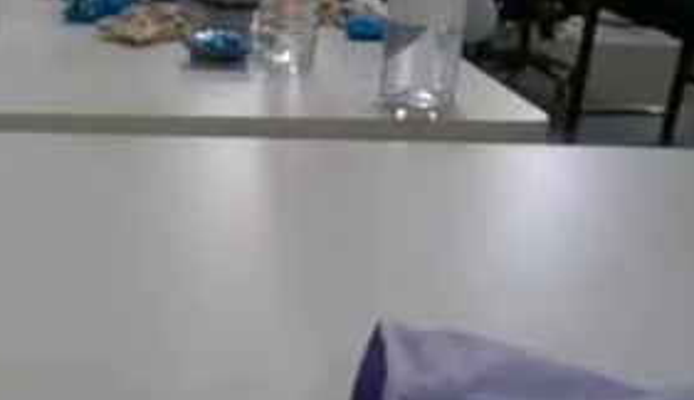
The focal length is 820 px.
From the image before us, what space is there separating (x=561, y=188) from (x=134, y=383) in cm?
33.6

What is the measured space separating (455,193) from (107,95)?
1.017 feet

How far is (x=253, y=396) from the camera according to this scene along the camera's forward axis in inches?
12.34

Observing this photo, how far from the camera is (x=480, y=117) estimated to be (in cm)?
69.1

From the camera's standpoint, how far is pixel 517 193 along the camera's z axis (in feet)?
1.75

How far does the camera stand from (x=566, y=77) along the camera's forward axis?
392.6 centimetres

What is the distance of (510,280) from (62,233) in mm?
236

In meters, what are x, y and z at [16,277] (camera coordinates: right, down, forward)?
(-0.156, 0.037, 0.383)

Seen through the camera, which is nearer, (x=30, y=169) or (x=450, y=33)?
(x=30, y=169)

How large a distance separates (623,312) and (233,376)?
198mm

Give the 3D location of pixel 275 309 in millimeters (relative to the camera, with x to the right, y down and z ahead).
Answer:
(-33, 51, 376)

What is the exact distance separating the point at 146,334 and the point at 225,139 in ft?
0.85

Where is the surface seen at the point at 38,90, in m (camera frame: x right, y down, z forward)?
(-0.251, -0.088, 0.668)

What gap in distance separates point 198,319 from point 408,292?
0.10 meters

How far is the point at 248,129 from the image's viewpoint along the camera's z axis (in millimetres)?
645

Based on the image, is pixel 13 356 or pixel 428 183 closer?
pixel 13 356

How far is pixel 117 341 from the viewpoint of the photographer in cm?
34.0

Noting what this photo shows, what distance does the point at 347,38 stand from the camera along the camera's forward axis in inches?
38.06

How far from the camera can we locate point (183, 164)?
0.54 m

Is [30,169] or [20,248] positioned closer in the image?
[20,248]

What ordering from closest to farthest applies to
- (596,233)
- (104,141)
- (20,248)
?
(20,248) → (596,233) → (104,141)

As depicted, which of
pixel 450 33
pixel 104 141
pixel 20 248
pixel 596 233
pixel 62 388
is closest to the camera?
pixel 62 388

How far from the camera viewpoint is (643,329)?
0.39 m
